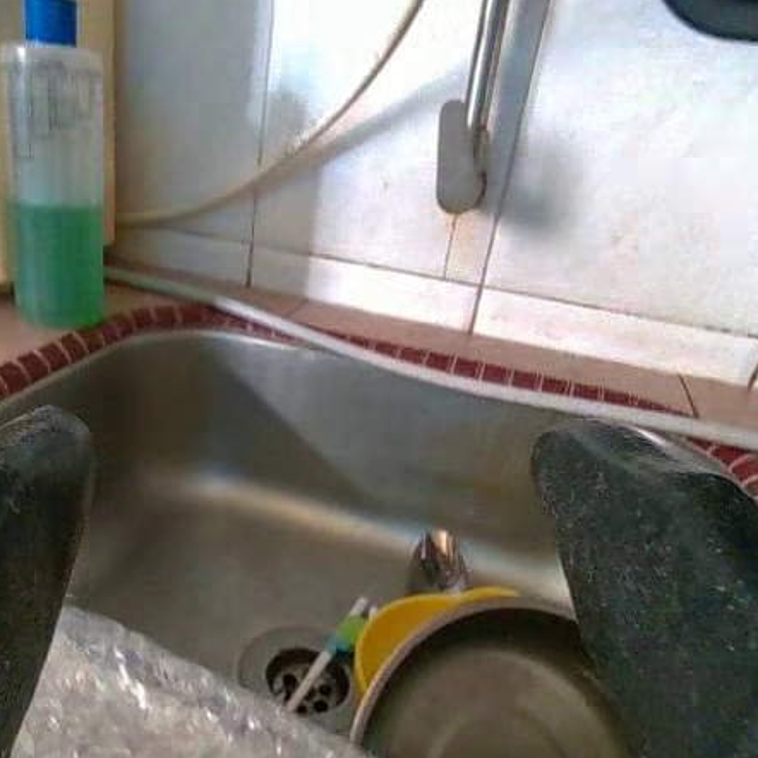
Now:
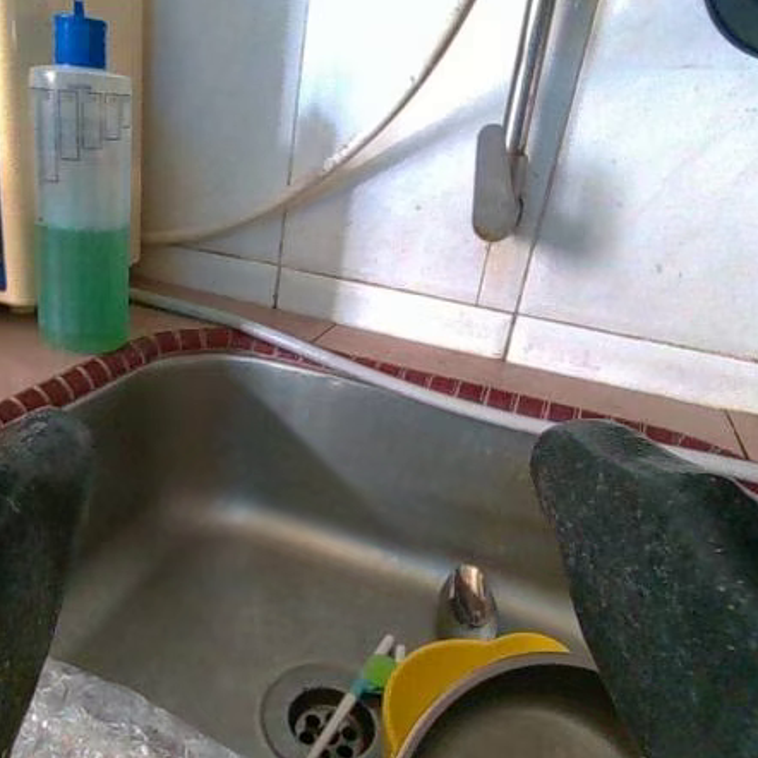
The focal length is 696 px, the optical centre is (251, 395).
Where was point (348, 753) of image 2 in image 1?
[324, 707]
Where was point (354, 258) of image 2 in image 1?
[324, 235]
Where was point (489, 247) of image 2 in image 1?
[454, 222]
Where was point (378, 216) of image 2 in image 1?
[347, 193]
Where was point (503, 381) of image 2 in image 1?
[470, 351]
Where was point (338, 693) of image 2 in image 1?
[313, 652]
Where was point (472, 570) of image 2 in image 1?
[442, 533]
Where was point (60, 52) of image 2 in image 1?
[31, 28]
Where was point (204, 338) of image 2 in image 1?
[179, 315]
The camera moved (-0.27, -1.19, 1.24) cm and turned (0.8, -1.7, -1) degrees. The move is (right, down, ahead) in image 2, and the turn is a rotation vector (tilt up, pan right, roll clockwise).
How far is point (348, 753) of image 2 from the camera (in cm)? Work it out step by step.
Same point in image 1: (324, 707)
Lens distortion: small
Corrected for the turn = (324, 707) rotated by (-0.8, 1.7, 1) degrees = (340, 721)
Parallax in y = 721 - 753 = -32 px
Pixels from centre = 721 - 395 = 326 px
Depth = (focal length * move down - pixels from centre * move ahead) / parallax = (696 * (-1.19) - 326 * 1.24) / (-32) = (-828.24 - 404.24) / (-32) = -1232.48 / (-32) = 38.5 cm
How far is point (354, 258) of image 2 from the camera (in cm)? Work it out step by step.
Same point in image 1: (324, 235)
Lens distortion: small
Corrected for the turn = (324, 235) rotated by (-0.8, 1.7, 1) degrees = (347, 246)
Parallax in y = 246 - 258 = -12 px
Pixels from centre = 246 - 395 = -149 px
Depth = (focal length * move down - pixels from centre * move ahead) / parallax = (696 * (-1.19) - (-149) * 1.24) / (-12) = (-828.24 - (-184.76)) / (-12) = -643.48 / (-12) = 53.6 cm
